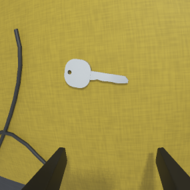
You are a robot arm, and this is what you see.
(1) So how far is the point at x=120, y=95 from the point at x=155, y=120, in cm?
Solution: 3.8
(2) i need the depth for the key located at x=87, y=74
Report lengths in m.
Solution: 0.149
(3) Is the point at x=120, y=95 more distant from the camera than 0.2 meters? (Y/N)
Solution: N
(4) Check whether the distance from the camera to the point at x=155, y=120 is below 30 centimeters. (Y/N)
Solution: Y
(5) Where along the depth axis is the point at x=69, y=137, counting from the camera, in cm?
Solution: 17.1
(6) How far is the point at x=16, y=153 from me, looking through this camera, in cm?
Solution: 20.3
